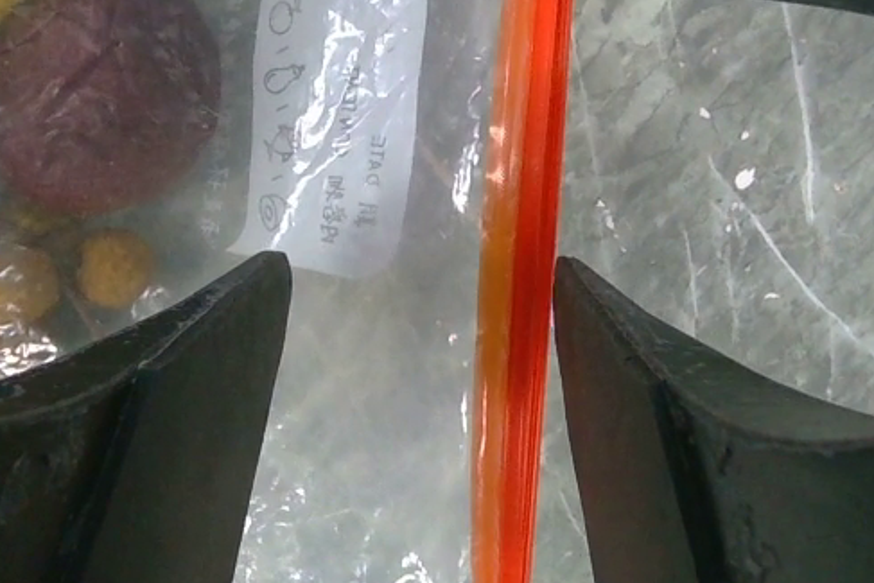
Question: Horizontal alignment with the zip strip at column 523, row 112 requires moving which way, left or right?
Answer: Right.

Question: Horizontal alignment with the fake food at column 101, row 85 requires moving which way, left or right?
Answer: Left.

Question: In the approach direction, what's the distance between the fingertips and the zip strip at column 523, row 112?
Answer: Around 2.3 cm.

